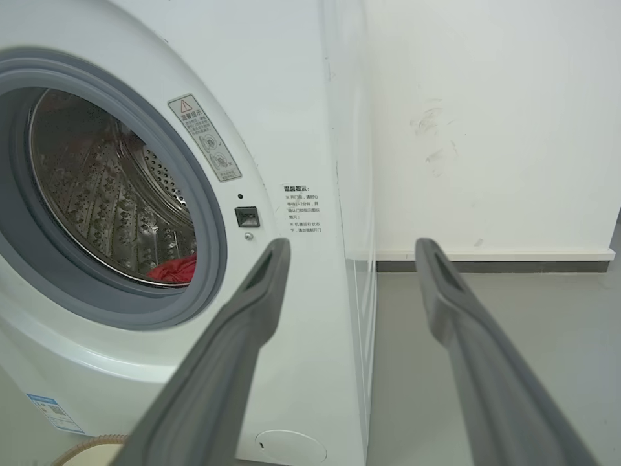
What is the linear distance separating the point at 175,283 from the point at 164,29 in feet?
1.288

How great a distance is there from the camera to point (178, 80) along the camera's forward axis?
0.941ft

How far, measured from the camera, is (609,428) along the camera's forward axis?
0.494 meters

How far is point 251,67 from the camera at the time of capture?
249 millimetres

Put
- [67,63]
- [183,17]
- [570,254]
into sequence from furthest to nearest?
[570,254], [67,63], [183,17]

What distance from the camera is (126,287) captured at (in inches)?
20.96

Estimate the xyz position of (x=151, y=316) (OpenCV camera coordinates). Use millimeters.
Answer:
(-211, 111, 451)

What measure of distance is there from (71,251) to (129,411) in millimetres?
277

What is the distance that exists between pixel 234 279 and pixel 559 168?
0.854 meters

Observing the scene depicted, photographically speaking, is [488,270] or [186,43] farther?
[488,270]

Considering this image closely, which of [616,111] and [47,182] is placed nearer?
[47,182]

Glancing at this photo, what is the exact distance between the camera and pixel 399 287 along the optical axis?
95.6 centimetres

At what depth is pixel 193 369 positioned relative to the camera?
2.77 inches

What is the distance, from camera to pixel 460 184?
845 mm

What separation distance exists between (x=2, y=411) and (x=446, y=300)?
1.081 meters

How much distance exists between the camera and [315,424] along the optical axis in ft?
1.526

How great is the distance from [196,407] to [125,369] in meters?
0.539

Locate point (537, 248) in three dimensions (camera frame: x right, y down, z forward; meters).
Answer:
(0.667, 0.045, 0.861)

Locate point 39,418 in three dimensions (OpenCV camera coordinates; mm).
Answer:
(-590, 405, 732)

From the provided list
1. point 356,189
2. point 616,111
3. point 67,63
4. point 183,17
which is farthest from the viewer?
point 616,111

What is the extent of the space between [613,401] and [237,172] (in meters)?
0.789

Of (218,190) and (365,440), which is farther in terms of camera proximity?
(365,440)

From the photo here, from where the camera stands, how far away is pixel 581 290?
0.798m
